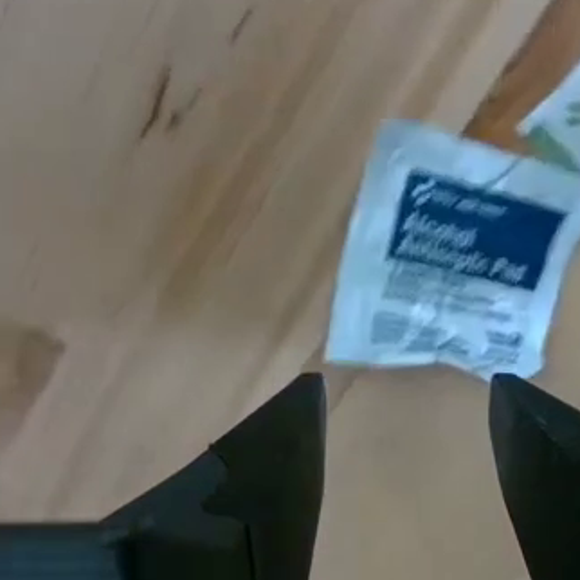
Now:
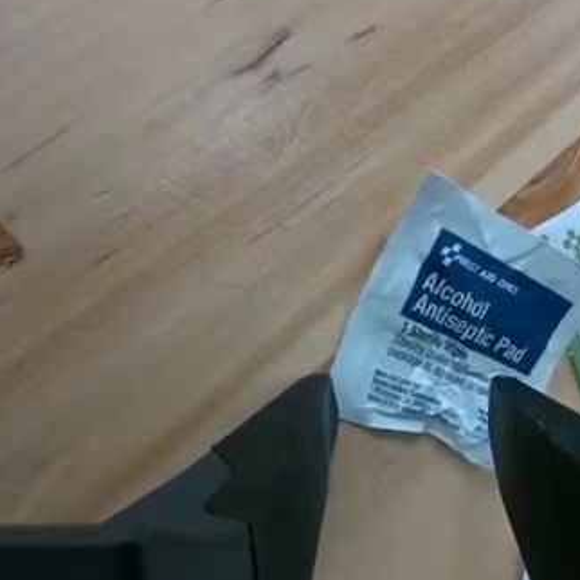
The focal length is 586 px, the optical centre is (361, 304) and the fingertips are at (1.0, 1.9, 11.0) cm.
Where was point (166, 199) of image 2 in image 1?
[142, 259]
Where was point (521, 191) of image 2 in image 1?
[494, 88]
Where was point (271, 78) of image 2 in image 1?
[172, 123]
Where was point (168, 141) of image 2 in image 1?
[121, 216]
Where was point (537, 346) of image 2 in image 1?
[537, 262]
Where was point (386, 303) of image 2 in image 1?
[370, 251]
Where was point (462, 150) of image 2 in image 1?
[405, 81]
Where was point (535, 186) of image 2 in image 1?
[512, 72]
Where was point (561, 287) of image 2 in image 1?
[551, 198]
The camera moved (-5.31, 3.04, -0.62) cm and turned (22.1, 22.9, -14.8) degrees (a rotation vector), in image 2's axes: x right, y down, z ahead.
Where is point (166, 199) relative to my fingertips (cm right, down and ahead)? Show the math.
Match in image 1: (142, 259)
Lens distortion: small
With the camera's turn undone = (142, 259) rotated by (-22.1, -22.9, 14.8) degrees = (-212, 400)
Disparity in x = -212 − 166 = -378 px
Pixels from centre = -212 − 361 = -573 px
Depth = (focal length × move right − pixels from centre × move ahead) ÷ disparity = (586 × (-5.31) − (-573) × (-0.62)) ÷ (-378) = (-3111.66 − 355.26) ÷ (-378) = -3466.92 ÷ (-378) = 9.2 cm
Right of the camera = (x − centre x) × depth ÷ focal length = (166 − 361) × 9.2 ÷ 586 = -3.1 cm
Down from the camera = (y − centre y) × depth ÷ focal length = (199 − 304) × 9.2 ÷ 586 = -1.6 cm
From the fingertips = (right, down, depth) − fingertips = (-3.1, -1.6, 9.2) − (1.0, 1.9, 11.0) = (-4.1, -3.5, -1.8) cm
If I closed now, would that point be between the fingertips? no
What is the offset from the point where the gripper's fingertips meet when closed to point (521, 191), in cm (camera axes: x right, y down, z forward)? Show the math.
Match in image 1: (494, 88)
Lens distortion: small
With the camera's turn undone = (494, 88) rotated by (-22.1, -22.9, 14.8) degrees = (274, 333)
Disparity in x = 274 − 521 = -247 px
Pixels from centre = 274 − 361 = -87 px
Depth = (focal length × move right − pixels from centre × move ahead) ÷ disparity = (586 × (-5.31) − (-87) × (-0.62)) ÷ (-247) = (-3111.66 − 53.94) ÷ (-247) = -3165.6 ÷ (-247) = 12.8 cm
Right of the camera = (x − centre x) × depth ÷ focal length = (521 − 361) × 12.8 ÷ 586 = 3.5 cm
Down from the camera = (y − centre y) × depth ÷ focal length = (191 − 304) × 12.8 ÷ 586 = -2.5 cm
From the fingertips = (right, down, depth) − fingertips = (3.5, -2.5, 12.8) − (1.0, 1.9, 11.0) = (2.5, -4.4, 1.8) cm
If I closed now, would that point be between the fingertips? no
